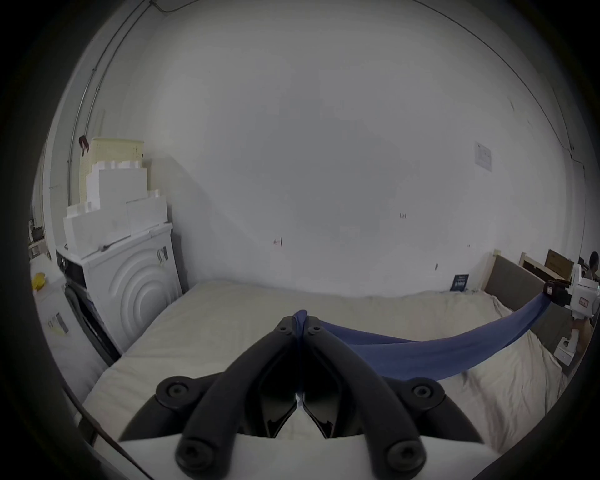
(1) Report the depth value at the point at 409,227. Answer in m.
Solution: 0.847
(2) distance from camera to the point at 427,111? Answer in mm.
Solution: 645
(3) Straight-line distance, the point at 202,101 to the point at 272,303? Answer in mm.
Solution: 1195
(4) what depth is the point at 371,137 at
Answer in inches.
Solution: 28.9
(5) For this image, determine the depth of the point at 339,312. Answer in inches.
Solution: 30.9
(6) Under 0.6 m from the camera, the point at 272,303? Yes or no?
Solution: no
